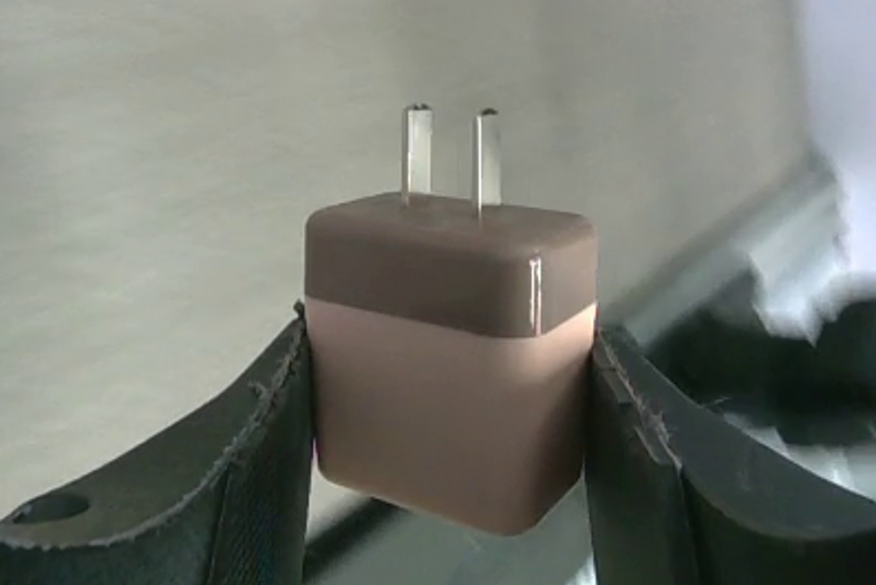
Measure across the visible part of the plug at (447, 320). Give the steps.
Real size: about 4.3 cm
Endpoints: (305, 320), (596, 320)
Size in the image = 596 - 305 = 291 px
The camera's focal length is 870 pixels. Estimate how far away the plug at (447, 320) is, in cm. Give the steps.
Distance from the camera = focal length * real size / size in the image = 870 * 4.3 / 291 = 12.9 cm
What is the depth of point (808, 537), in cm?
5.6
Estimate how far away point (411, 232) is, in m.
0.121
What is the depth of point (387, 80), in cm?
32.8
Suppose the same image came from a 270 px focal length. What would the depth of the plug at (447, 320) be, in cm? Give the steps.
Distance from the camera = focal length * real size / size in the image = 270 * 4.3 / 291 = 4.0 cm
